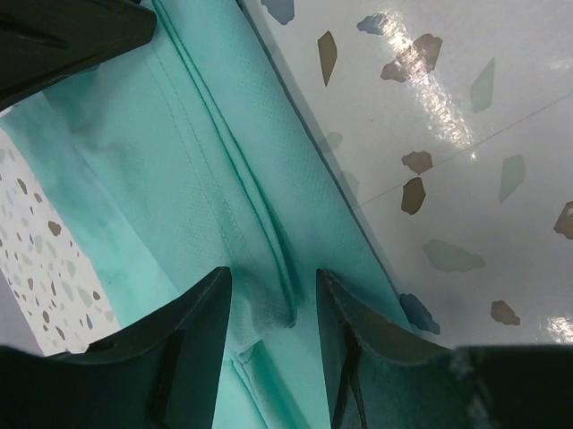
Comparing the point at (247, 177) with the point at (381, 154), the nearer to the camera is the point at (381, 154).
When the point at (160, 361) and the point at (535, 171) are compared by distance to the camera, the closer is the point at (160, 361).
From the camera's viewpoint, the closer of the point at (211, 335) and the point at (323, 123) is the point at (211, 335).
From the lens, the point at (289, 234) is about 15.3 cm away.
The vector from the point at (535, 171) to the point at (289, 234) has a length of 9.2 cm.
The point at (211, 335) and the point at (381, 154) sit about 8.6 cm from each other.
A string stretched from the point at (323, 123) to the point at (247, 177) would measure 4.0 cm.
